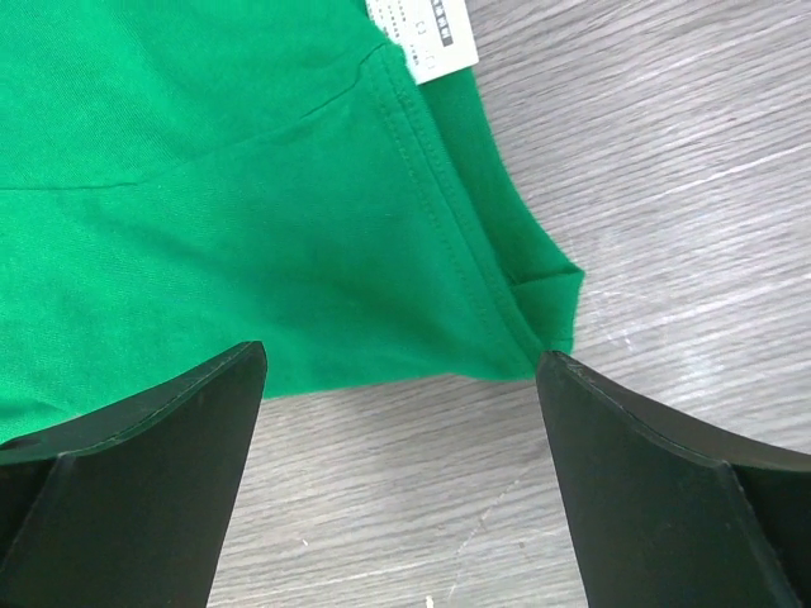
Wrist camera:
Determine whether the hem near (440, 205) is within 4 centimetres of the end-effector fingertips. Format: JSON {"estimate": false}
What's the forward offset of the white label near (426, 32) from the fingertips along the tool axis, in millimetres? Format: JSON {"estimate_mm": 84}
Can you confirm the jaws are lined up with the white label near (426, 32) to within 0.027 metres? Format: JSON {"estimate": false}
